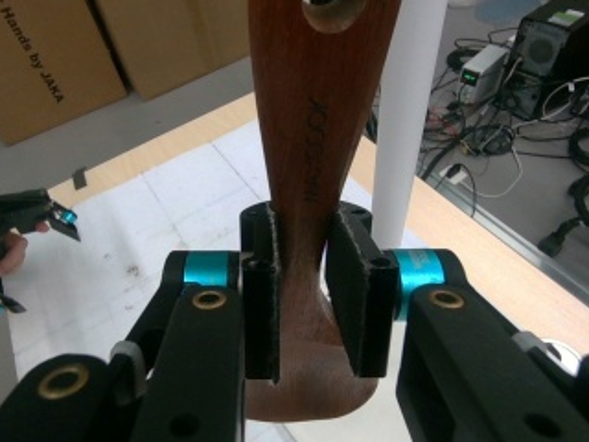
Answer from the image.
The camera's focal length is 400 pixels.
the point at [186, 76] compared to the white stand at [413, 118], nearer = white stand at [413, 118]
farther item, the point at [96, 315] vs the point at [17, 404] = point at [96, 315]
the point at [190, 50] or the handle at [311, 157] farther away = point at [190, 50]
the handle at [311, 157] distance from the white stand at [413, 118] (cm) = 13.7
